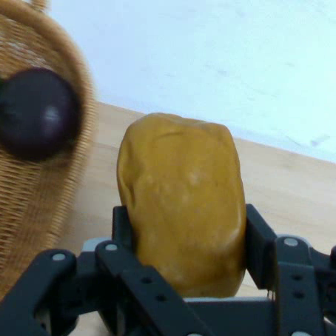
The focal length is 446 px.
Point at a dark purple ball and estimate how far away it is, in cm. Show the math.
Location: (36, 113)
Edge pixels: (11, 77), (59, 151)
Size in pixels = √((59 - 11)² + (151 - 77)²) = 88 px
Actual size ≈ 7.5 cm
Depth = focal length × actual size / size in pixels = 446 × 7.5 / 88 = 38.0 cm
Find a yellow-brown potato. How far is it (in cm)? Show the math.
Location: (180, 211)
Edge pixels: (123, 205), (245, 205)
Size in pixels = 245 - 123 = 122 px
Actual size ≈ 4.7 cm
Depth = focal length × actual size / size in pixels = 446 × 4.7 / 122 = 17.2 cm
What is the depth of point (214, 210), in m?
0.17
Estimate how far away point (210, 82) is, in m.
0.48
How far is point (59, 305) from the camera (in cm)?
13.6
